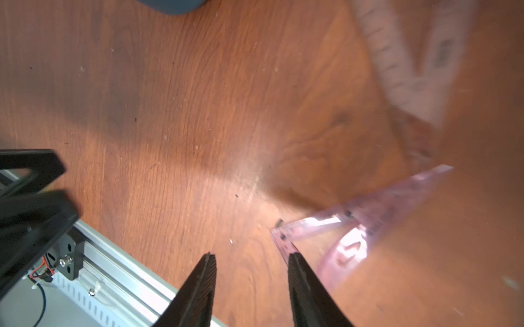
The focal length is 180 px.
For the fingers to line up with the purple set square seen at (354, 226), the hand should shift 67 millimetres to the right.
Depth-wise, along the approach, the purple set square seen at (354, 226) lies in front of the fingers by 32 millimetres.
